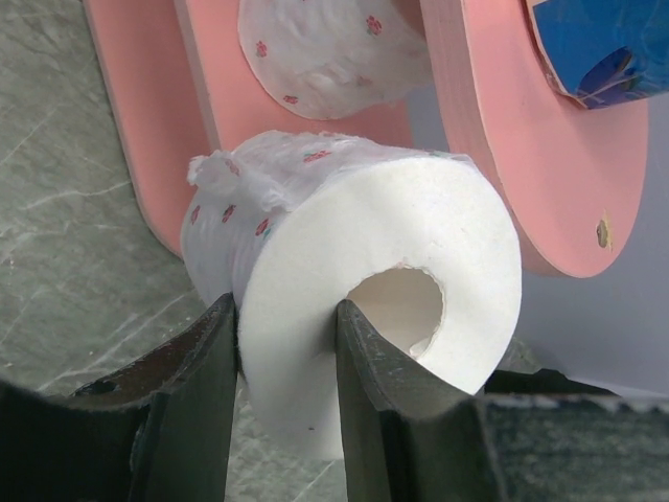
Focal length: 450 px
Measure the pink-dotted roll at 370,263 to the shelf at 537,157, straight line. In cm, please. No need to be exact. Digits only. 8
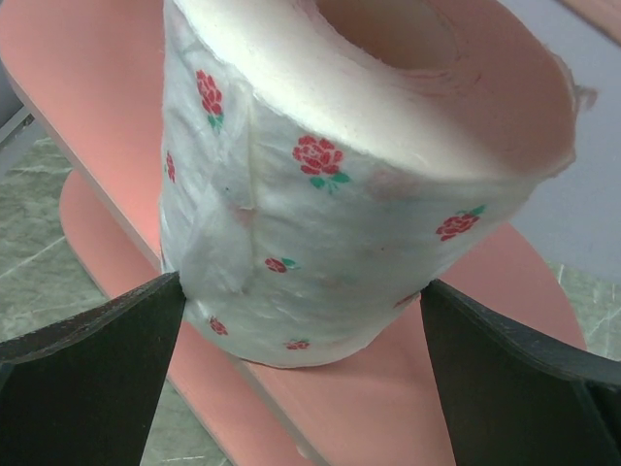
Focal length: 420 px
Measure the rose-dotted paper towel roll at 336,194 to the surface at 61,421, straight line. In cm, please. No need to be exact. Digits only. 7
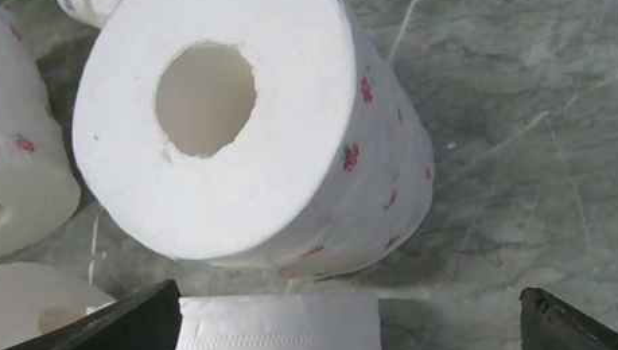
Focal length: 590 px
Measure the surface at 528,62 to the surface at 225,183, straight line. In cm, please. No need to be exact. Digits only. 17
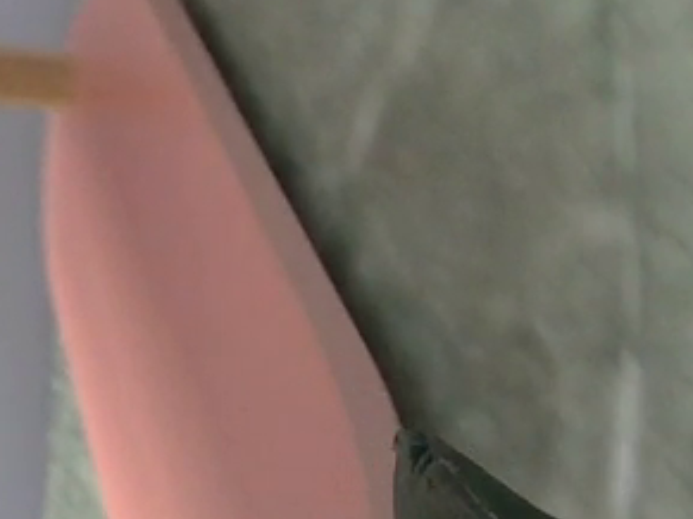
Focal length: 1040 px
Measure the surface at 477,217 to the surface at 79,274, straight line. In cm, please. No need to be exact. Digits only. 26
